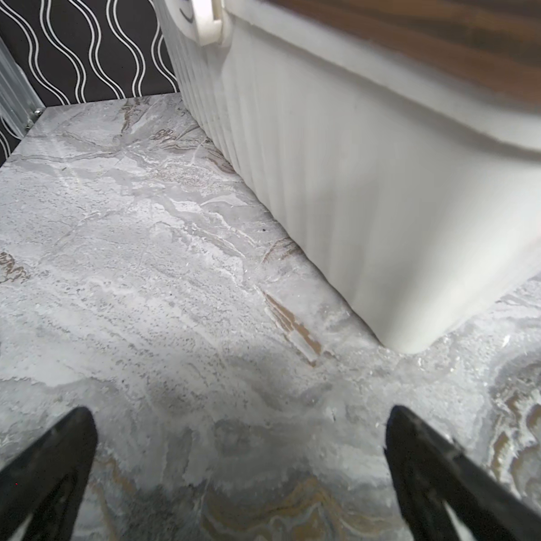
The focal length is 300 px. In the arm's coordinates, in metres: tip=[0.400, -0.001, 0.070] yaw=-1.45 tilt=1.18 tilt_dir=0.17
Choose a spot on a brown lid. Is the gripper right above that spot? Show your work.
Brown lid: pixel (529, 59)
Where the gripper would land: (254, 461)
Offset right in the picture ≈ 0.059 m
Offset up in the picture ≈ 0.034 m
Picture right, in the arm's axes = (cos(yaw), sin(yaw)) = (cos(-1.45), sin(-1.45)) = (0.121, -0.993)
Picture up, in the arm's axes = (-sin(yaw), cos(yaw)) = (0.993, 0.121)
Move = offset right · picture right + offset up · picture up = 0.059 · (0.121, -0.993) + 0.034 · (0.993, 0.121) = (0.041, -0.054) m
Goal = tip + move = (0.400, -0.001) + (0.041, -0.054) = (0.441, -0.055) m
Length of the move = √(0.041² + (-0.054)²) = 0.068 m
Lined up (within 0.02 m)? 0.068 ≥ 0.02, so no
